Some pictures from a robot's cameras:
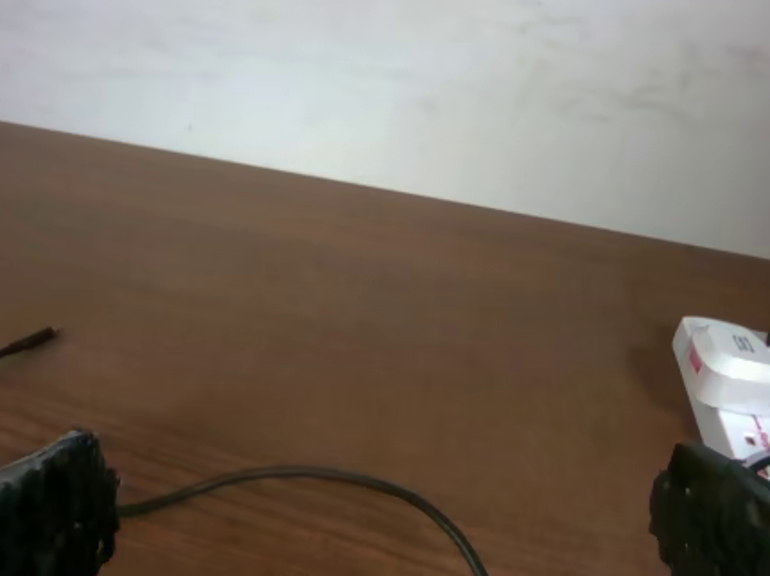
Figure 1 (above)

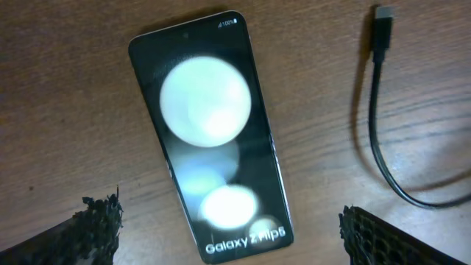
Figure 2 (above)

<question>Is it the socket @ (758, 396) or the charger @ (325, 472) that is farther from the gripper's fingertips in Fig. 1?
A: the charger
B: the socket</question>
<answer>B: the socket</answer>
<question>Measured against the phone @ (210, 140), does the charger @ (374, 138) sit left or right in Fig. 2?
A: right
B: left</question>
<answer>A: right</answer>
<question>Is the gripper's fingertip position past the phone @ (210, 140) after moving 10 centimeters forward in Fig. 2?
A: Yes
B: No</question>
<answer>A: Yes</answer>
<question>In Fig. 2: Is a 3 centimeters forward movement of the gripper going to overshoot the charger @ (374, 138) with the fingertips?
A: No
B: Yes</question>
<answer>A: No</answer>
